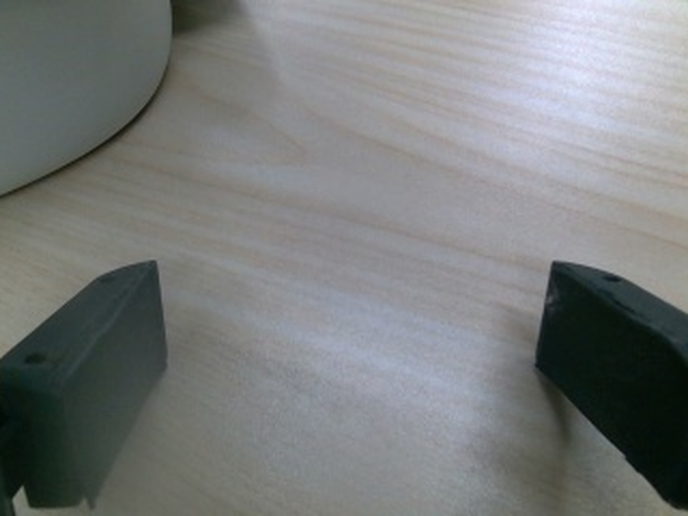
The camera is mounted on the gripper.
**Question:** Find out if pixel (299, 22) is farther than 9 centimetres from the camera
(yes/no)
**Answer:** yes

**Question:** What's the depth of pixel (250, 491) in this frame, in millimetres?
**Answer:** About 96 millimetres.

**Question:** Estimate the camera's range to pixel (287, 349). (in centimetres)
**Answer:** I'd say 10.9 centimetres.

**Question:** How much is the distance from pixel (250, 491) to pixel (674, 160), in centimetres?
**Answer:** 14.3 centimetres

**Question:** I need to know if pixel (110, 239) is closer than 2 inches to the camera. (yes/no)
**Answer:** no

